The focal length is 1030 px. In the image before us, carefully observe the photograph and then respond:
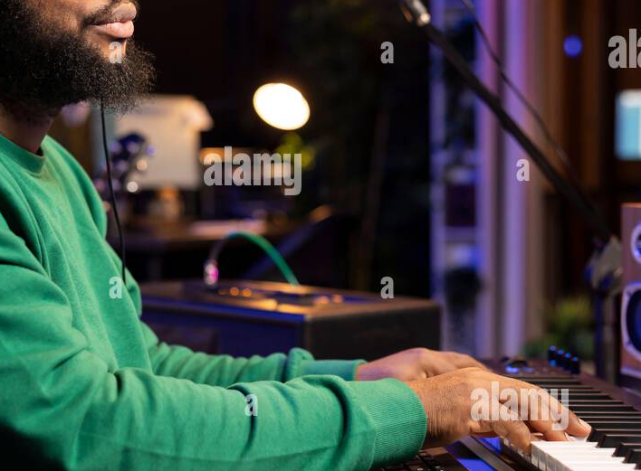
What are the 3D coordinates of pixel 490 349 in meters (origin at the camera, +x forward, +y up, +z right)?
(5.77, -0.63, 0.93)

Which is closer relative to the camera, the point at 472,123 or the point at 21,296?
the point at 21,296

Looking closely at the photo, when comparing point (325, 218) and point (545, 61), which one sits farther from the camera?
point (545, 61)

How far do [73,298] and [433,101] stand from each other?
4925 mm

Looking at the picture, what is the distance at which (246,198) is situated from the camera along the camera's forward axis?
5.93 meters

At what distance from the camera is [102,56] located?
3.93 feet

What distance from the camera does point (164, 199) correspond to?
5.44 meters

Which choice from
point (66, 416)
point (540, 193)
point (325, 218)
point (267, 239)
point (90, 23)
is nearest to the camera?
point (66, 416)

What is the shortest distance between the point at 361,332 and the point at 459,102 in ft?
12.5

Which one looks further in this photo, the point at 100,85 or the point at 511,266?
the point at 511,266

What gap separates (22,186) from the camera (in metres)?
1.10

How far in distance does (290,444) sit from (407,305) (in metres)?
1.25

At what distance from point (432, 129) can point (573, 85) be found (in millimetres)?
1417

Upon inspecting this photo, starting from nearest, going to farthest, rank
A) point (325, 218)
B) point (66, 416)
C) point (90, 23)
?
point (66, 416) < point (90, 23) < point (325, 218)

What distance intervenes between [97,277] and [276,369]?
0.96ft

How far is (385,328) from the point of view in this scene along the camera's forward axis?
2.16 metres

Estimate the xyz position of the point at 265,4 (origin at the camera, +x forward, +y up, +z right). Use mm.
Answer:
(6558, 1488, -352)

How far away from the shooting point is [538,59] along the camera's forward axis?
19.3 ft

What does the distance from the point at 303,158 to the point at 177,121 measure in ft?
2.64

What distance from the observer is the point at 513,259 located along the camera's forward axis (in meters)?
5.81

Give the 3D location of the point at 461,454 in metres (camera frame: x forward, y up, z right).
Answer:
(1.31, -0.27, 0.18)

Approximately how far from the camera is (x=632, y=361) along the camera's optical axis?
1.64m

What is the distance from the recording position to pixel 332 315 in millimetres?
2057
